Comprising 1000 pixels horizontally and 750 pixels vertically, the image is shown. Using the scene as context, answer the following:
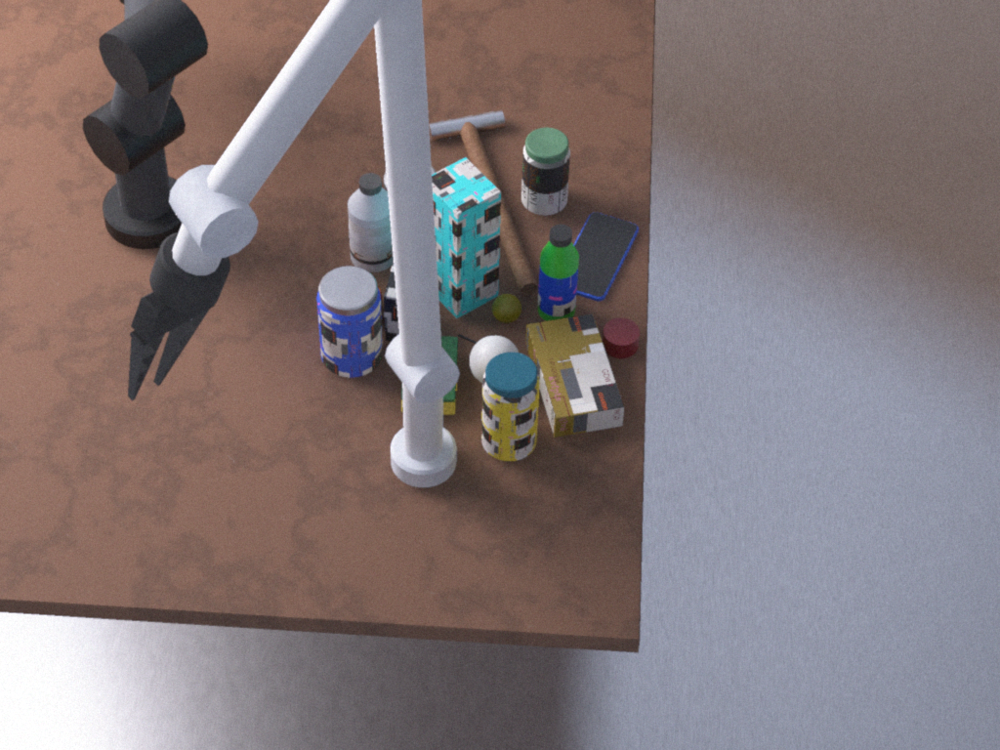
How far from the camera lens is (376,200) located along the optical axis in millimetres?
2875

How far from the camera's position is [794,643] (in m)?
3.631

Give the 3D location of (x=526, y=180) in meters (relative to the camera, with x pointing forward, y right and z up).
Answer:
(2.992, 0.037, 0.272)

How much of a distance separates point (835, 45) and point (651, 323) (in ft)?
2.933

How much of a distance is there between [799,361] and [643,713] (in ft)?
2.697

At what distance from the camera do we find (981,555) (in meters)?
3.752

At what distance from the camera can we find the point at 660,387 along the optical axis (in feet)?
13.044

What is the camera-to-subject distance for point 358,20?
2.081m

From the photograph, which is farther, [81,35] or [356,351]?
[81,35]

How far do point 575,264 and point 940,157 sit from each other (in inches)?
69.06

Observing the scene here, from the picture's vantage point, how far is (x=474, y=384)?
2.840 meters

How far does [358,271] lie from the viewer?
2774 mm

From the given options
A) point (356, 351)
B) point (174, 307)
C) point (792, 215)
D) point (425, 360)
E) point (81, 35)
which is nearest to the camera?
point (174, 307)

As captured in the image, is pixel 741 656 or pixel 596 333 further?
pixel 741 656

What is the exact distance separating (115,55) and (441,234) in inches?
18.84

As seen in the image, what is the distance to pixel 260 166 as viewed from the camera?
6.917ft

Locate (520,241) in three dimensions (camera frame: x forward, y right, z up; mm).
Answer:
(3003, 29, 186)

